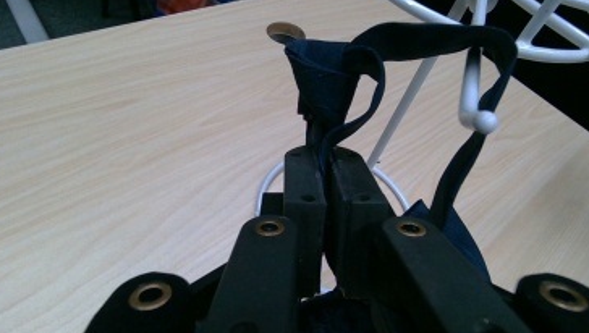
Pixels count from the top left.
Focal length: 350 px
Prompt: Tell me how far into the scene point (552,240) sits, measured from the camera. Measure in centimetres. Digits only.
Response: 32.8

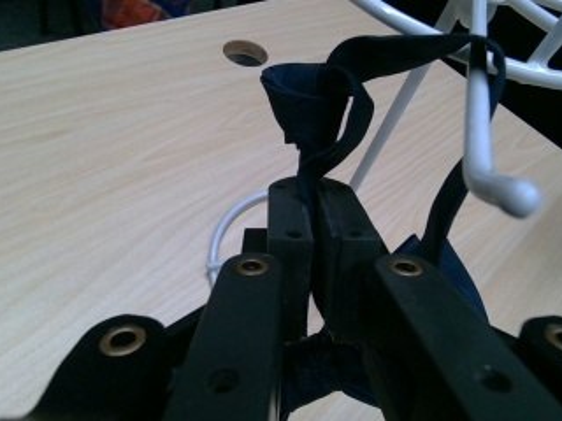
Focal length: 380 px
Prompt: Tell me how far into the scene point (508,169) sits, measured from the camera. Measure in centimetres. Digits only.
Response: 40.7

